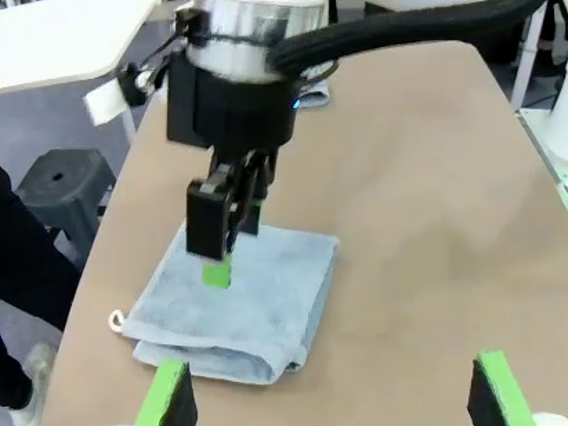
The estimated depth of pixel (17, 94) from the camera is 273.8 cm.
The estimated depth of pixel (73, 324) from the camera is 50.1 cm.
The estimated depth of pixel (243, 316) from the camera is 49.7 cm.
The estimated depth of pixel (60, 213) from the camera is 136.6 cm.
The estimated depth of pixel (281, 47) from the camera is 29.4 cm.
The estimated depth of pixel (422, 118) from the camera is 73.6 cm.
